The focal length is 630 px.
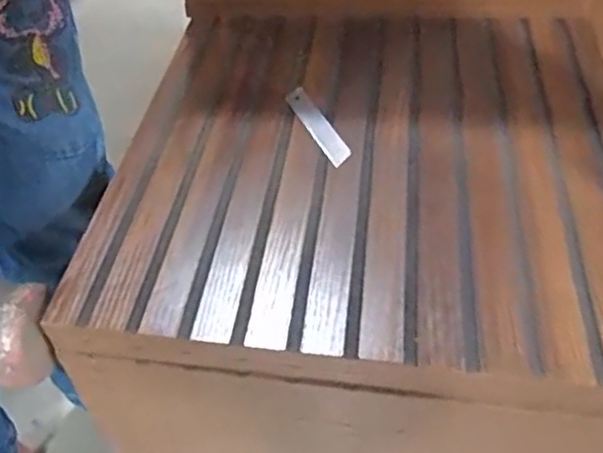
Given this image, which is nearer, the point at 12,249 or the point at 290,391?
the point at 290,391

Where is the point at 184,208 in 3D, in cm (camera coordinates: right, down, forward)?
(-8.3, -1.3, 43.5)

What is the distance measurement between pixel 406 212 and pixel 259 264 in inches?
4.06

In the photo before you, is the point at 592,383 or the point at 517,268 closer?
the point at 592,383

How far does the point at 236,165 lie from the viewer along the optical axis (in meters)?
0.461

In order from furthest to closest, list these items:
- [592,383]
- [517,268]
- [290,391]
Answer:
[290,391]
[517,268]
[592,383]

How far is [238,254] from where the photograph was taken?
1.319 feet

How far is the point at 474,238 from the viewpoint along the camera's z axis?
1.334ft

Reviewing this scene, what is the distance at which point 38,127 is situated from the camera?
17.36 inches

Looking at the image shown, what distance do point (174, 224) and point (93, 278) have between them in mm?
66

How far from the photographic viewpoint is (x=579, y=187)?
1.433 ft

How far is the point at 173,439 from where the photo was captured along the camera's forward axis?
44.5 cm

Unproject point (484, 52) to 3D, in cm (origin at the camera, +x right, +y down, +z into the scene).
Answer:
(15.3, -14.9, 54.5)

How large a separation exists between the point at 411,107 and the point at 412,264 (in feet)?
0.486

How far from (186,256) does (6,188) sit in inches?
6.85

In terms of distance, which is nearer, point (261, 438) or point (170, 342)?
point (170, 342)

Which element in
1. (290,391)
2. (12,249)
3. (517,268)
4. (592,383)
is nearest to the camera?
(592,383)

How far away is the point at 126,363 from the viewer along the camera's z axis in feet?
1.280

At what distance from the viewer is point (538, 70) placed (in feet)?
1.738

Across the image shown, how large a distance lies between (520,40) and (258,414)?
38.3 cm

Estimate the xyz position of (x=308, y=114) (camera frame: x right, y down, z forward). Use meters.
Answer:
(0.004, -0.090, 0.499)

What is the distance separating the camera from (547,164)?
0.451 metres

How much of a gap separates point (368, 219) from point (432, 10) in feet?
0.864
